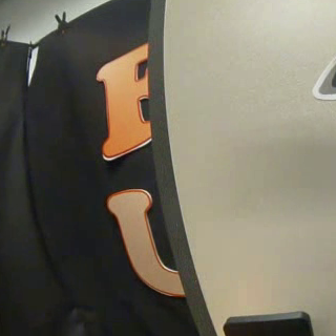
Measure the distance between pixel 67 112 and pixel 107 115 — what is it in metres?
0.138

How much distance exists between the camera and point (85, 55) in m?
0.874

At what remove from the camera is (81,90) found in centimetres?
85.8

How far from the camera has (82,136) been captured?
834 mm

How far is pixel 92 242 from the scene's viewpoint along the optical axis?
78.6 centimetres

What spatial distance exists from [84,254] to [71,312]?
0.181 m

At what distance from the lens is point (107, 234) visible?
0.773 metres

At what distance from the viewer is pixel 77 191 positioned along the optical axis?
81.6 cm

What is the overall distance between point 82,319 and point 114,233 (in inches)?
10.79

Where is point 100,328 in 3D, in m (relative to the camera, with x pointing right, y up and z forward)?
(-0.209, -0.416, 0.763)

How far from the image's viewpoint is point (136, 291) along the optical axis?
28.95 inches

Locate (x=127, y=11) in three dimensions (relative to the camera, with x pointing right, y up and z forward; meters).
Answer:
(-0.160, 0.457, 0.835)

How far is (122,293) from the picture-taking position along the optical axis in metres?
0.747

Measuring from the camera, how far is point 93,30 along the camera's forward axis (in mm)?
879

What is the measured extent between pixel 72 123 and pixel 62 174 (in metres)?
0.140

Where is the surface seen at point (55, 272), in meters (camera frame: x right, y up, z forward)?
(-0.315, -0.271, 0.819)
